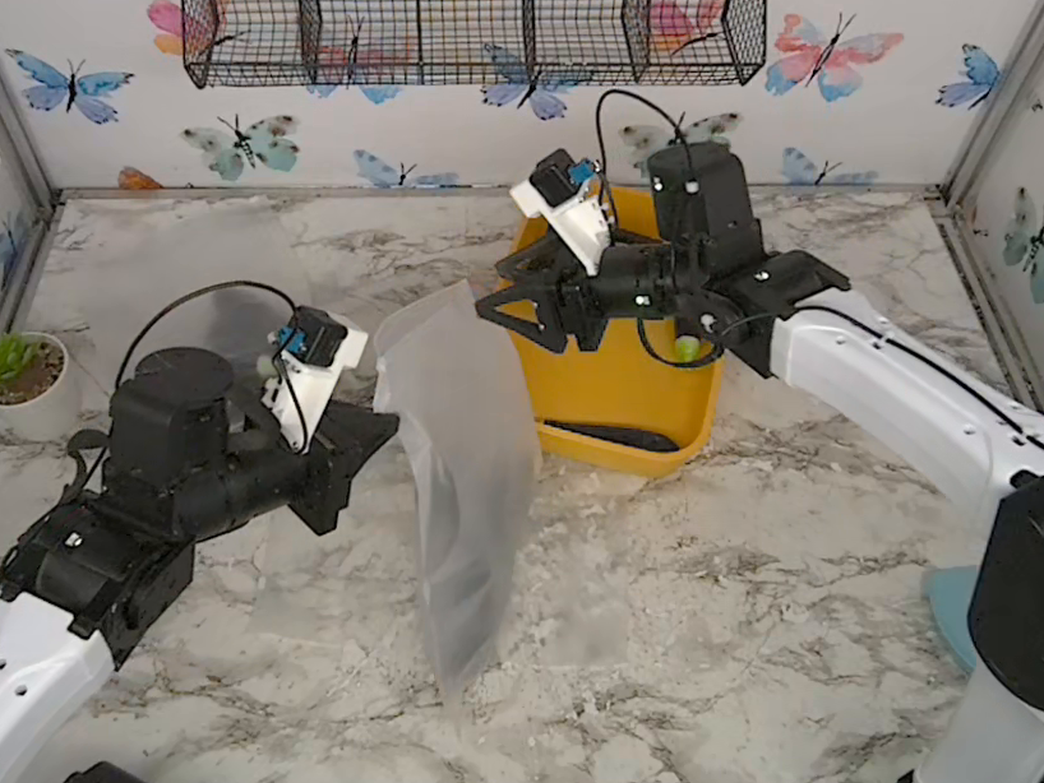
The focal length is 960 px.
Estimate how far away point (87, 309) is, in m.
1.120
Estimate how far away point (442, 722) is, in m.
0.832
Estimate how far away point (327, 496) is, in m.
0.633
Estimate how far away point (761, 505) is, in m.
0.960
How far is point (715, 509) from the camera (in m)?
0.959
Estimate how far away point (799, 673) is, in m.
0.857
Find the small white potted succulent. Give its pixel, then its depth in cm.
(14, 378), 94.7 cm
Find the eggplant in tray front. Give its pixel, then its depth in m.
(634, 439), 0.961 m
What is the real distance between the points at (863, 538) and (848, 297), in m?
0.427
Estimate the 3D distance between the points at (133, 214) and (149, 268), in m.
0.084
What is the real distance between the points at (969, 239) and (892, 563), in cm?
51.8
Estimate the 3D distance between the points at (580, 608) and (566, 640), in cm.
3.2
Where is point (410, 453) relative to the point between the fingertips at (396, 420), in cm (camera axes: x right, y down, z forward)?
1.1, 2.5, 0.1
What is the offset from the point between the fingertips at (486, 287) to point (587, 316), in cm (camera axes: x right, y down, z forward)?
7.5, 2.2, -7.4
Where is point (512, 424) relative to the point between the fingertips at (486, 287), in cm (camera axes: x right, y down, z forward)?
2.7, 12.8, 8.8
